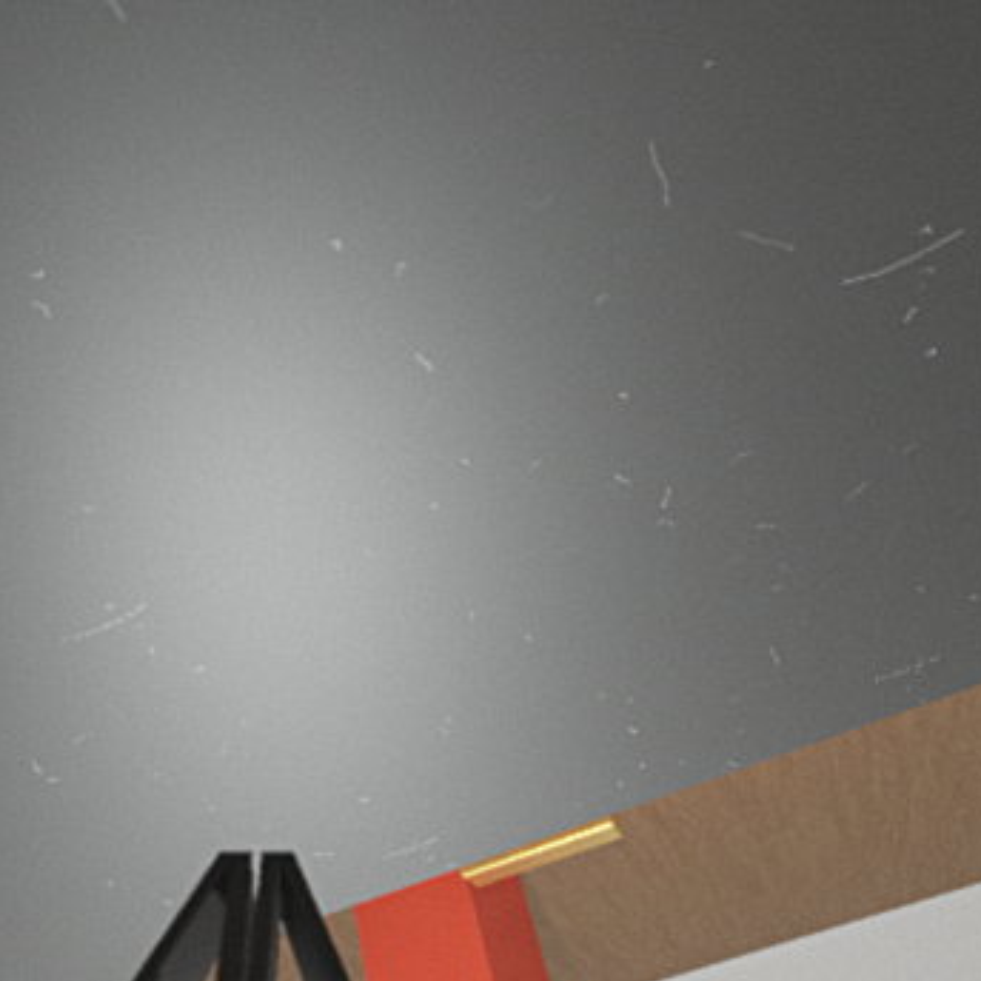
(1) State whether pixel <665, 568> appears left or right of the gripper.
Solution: Going by the photo, right.
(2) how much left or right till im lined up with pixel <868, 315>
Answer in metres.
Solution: 0.120 metres to the right to line up with pixel <868, 315>.
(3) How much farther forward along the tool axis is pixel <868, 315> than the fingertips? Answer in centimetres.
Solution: Around 11.5 centimetres to go.
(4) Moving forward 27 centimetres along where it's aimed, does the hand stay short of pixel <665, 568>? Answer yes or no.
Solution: no
